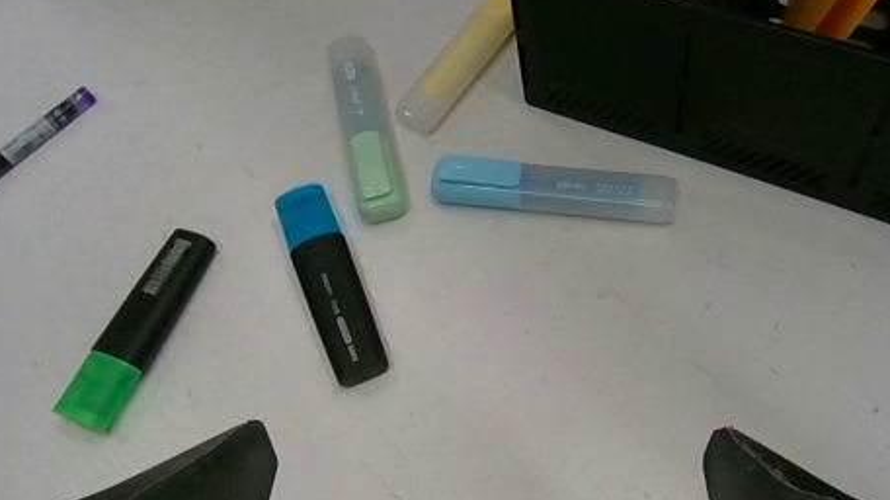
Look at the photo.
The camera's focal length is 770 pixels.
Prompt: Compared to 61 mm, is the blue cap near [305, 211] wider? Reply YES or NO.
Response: NO.

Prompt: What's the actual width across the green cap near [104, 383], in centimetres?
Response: 2.5 cm.

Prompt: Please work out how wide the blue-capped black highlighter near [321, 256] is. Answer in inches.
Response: 1.0 in.

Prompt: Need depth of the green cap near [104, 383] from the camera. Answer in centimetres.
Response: 34.2 cm.

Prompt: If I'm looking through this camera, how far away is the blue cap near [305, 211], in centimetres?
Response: 36.7 cm.

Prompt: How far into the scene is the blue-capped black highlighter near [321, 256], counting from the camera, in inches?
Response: 14.0 in.

